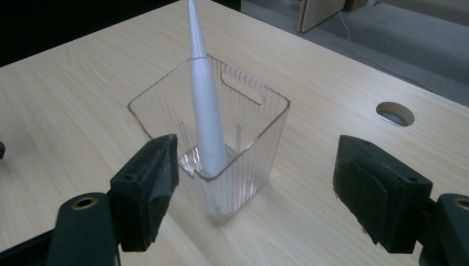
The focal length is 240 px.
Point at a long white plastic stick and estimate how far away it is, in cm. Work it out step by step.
Pixel: (212, 152)
Endpoints: (192, 89), (215, 86)
Apparent span = sqrt((215 - 192)**2 + (89 - 86)**2) = 23 px
True span ~ 2.1 cm
Depth = focal length * true span / apparent span = 240 * 2.1 / 23 = 21.9 cm
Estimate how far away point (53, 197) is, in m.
0.266
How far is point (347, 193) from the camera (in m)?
0.088
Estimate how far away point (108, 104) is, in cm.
36.2
